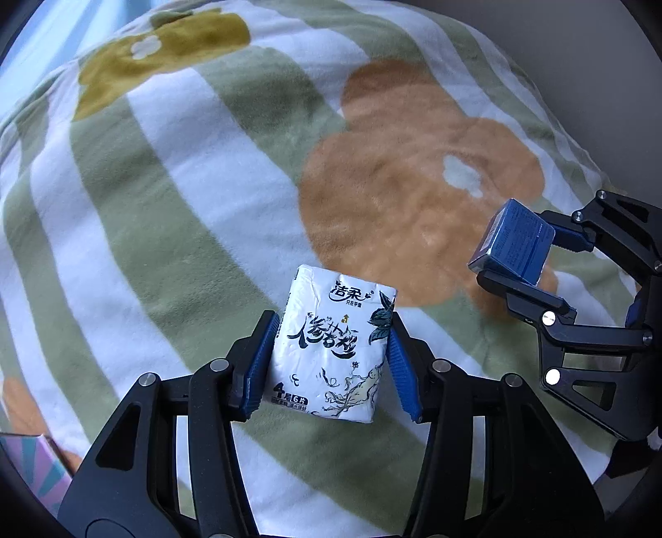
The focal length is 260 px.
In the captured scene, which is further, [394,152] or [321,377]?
[394,152]

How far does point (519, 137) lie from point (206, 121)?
0.335 metres

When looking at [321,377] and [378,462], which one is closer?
[321,377]

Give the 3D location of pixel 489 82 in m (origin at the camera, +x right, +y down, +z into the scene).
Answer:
(0.212, -0.230, 0.234)

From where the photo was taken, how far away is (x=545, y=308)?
3.47 inches

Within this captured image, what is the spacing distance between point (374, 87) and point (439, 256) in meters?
0.162

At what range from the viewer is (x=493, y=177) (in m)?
0.205

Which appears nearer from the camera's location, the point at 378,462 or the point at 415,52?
the point at 378,462

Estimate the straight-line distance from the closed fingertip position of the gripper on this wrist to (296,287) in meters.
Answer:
0.036

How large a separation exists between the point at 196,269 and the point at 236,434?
0.108 m

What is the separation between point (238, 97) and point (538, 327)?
0.246 m

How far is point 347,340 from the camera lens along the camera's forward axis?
0.306 feet

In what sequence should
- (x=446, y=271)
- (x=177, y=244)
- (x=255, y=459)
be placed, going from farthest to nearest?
(x=446, y=271) > (x=177, y=244) > (x=255, y=459)

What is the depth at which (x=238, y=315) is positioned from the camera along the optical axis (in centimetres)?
14.6

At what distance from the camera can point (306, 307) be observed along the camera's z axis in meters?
0.100

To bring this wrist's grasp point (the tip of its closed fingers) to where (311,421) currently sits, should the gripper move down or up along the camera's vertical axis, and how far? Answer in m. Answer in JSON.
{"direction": "down", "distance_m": 0.066}

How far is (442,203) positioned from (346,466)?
0.661 feet

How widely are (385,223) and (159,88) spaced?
0.746ft

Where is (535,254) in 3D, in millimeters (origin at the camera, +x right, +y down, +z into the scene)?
(105, 0, 100)

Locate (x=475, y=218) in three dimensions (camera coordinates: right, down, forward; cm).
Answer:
(11.5, -2.9, 17.9)

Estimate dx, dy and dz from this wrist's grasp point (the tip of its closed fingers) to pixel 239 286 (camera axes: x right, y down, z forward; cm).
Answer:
(-5.6, -1.5, 2.0)

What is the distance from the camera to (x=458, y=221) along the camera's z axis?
0.588ft

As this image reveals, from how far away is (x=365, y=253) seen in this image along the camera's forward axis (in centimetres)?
17.2

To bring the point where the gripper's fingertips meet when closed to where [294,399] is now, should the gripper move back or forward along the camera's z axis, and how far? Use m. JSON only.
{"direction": "back", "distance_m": 0.048}

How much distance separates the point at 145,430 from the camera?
0.041 metres

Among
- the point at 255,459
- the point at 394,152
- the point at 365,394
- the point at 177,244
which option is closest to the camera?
the point at 365,394

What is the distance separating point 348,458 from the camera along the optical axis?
12.3 cm
